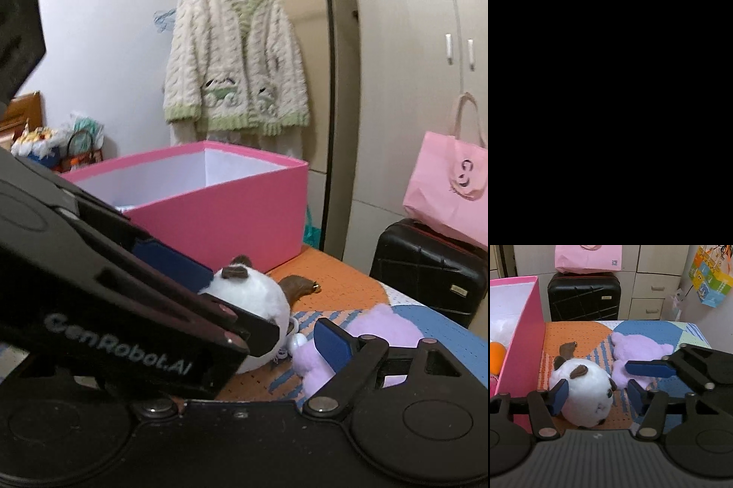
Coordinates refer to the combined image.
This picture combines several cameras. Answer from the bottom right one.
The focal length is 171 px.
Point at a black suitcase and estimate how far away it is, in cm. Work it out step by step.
Location: (584, 297)
Edges: (548, 297), (621, 295)
Size in pixels = √((621 − 548)² + (297 − 295)²) = 73 px
Actual size ≈ 34.8 cm
Depth = focal length × actual size ÷ size in pixels = 171 × 34.8 ÷ 73 = 81.5 cm
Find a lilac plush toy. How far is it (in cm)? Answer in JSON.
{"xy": [638, 348], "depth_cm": 24.5}
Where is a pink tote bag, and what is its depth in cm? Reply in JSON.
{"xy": [588, 246], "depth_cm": 70.9}
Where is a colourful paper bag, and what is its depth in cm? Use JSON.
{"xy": [711, 277], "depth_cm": 60.1}
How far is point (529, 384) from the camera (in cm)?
18.5
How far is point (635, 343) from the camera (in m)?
0.252
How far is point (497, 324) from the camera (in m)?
0.239
